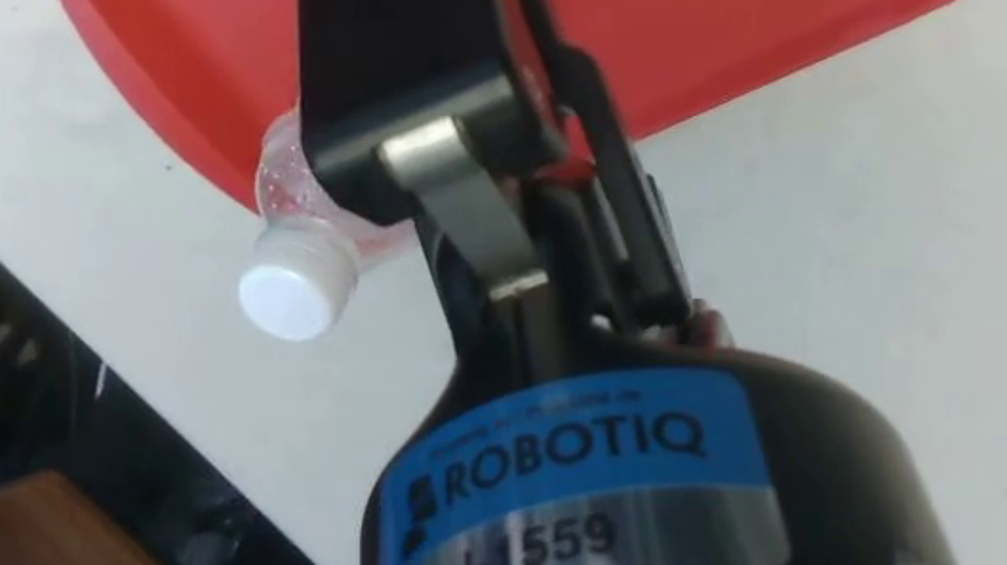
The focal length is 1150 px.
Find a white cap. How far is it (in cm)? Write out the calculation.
Location: (297, 282)
Endpoints: (271, 333), (321, 233)
Size in pixels = sqrt((321 - 271)^2 + (333 - 233)^2) = 112 px
True size ≈ 3.5 cm
Distance from the camera = focal length * true size / size in pixels = 1150 * 3.5 / 112 = 35.9 cm
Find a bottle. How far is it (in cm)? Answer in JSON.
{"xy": [315, 248], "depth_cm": 33.8}
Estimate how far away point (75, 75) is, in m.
0.617
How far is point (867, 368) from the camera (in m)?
0.597
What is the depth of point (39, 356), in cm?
185.9
